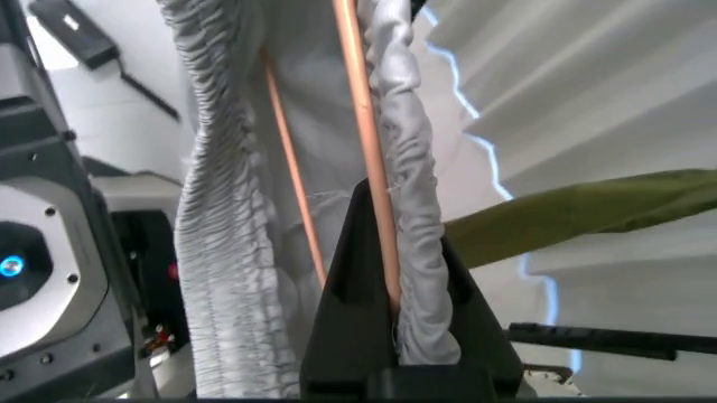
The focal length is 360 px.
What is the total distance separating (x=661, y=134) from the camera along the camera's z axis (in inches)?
37.08

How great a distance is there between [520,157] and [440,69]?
1.615 feet

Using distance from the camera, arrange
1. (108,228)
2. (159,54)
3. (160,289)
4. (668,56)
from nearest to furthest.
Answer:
(108,228) < (160,289) < (668,56) < (159,54)

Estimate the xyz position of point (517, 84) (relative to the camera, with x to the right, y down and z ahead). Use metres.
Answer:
(0.576, -0.421, 1.290)

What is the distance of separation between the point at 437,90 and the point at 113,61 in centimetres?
112.4

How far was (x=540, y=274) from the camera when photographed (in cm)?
134.2

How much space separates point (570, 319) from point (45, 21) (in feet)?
6.288

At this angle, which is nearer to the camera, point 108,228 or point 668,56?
point 108,228

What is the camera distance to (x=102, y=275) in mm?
322

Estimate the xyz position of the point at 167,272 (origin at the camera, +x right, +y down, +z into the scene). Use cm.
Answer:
(-38.7, 14.5, 74.4)

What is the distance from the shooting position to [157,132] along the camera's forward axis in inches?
41.10

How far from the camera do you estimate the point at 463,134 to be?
1.465 meters

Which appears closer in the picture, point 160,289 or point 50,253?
point 50,253

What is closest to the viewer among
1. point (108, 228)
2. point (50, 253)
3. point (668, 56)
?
point (50, 253)

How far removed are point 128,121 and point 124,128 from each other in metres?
0.022

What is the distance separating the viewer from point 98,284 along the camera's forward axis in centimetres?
31.7

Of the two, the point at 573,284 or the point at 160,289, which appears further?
the point at 573,284

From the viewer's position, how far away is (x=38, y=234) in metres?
0.305

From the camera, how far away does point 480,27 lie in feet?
4.504

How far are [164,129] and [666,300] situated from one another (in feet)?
5.049

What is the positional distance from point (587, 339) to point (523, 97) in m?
0.894

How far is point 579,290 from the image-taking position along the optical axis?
1.285 m

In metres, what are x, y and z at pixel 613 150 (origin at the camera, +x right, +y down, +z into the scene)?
(0.753, -0.151, 1.051)
